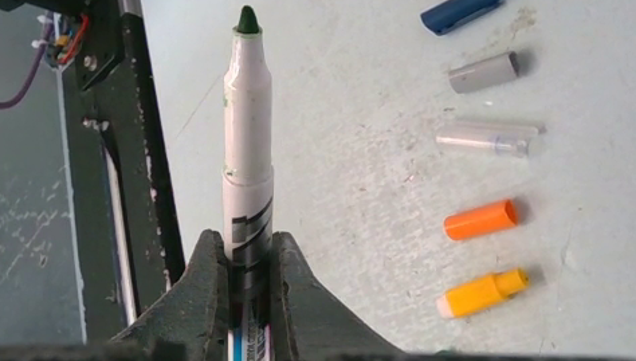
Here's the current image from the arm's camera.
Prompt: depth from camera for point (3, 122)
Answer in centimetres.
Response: Close to 65 centimetres.

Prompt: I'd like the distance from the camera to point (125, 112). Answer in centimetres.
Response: Estimated at 48 centimetres.

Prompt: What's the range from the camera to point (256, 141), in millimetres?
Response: It's about 101 millimetres away.

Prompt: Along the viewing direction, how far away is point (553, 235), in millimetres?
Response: Maybe 256 millimetres.

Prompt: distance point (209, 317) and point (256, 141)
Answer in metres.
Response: I get 0.03 metres.

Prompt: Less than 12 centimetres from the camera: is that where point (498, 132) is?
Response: No.

